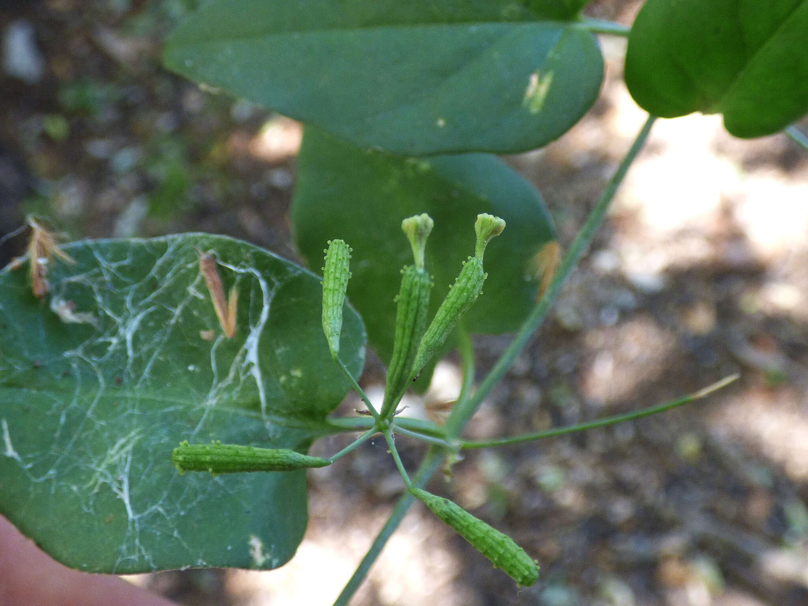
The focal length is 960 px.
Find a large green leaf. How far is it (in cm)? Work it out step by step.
Location: (410, 191)
Edges: (296, 191), (535, 263)
Size in pixels = sqrt((535 - 296)^2 + (263 - 191)^2) = 250 px
Real size: about 2.4 cm
Depth = focal length * real size / size in pixels = 960 * 2.4 / 250 = 9.2 cm
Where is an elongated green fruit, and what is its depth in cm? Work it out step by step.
Location: (458, 294)
Edges: (416, 375), (497, 216)
Size in pixels = sqrt((497 - 416)^2 + (375 - 216)^2) = 178 px
Real size: about 1.2 cm
Depth = focal length * real size / size in pixels = 960 * 1.2 / 178 = 6.5 cm
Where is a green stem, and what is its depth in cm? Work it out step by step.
Location: (550, 292)
Edges: (451, 438), (654, 118)
Size in pixels = sqrt((654 - 451)^2 + (438 - 118)^2) = 379 px
Real size: about 3.3 cm
Depth = focal length * real size / size in pixels = 960 * 3.3 / 379 = 8.4 cm
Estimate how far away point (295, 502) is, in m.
0.08
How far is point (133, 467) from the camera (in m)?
0.08
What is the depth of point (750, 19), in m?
0.07
